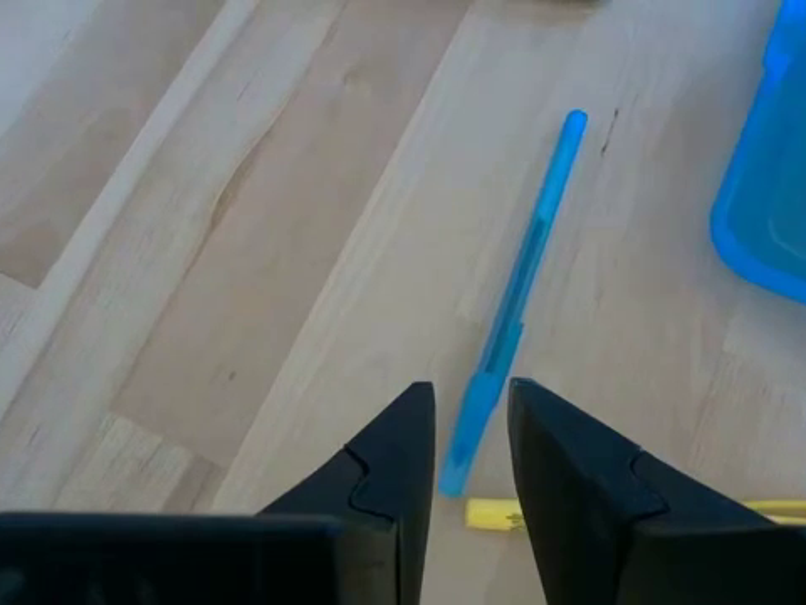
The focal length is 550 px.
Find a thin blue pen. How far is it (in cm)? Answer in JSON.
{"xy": [501, 347], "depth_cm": 19.3}
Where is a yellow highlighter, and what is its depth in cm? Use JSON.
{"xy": [492, 513], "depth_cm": 17.5}
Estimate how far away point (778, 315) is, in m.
0.199
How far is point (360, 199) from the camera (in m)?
0.206
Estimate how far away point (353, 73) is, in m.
0.221
